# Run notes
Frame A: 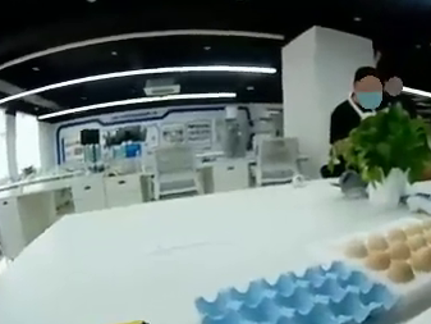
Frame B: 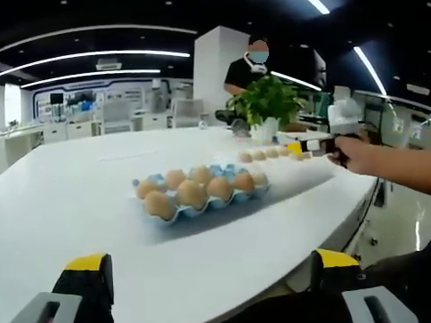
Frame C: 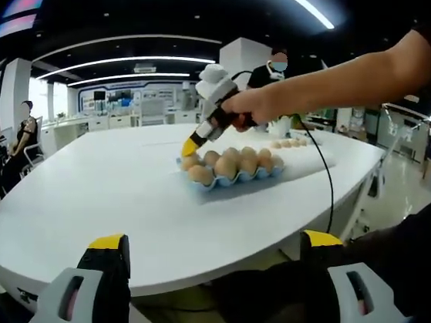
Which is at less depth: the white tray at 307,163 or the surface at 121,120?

white tray at 307,163

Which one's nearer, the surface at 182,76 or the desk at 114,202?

desk at 114,202

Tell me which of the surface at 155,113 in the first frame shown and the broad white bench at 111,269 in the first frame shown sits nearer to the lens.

broad white bench at 111,269 in the first frame shown

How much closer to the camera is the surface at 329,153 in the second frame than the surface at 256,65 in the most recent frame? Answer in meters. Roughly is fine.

2.8

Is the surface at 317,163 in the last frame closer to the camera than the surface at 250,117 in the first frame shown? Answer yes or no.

Yes.

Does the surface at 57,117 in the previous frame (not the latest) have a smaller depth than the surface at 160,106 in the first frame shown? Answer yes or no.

Yes.

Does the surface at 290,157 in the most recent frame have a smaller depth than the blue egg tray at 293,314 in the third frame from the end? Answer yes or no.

No.

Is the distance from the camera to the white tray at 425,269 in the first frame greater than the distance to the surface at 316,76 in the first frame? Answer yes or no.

No.

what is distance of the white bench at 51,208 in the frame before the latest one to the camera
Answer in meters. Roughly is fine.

0.3

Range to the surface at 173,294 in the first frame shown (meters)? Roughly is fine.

0.4

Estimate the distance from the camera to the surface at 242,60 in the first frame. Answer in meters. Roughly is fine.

5.0

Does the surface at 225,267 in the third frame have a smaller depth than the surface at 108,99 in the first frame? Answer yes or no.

Yes.

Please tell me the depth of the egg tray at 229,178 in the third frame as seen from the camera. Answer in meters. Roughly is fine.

0.3

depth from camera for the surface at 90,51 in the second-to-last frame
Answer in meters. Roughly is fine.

3.4

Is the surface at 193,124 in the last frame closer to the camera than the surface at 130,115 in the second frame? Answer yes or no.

Yes.

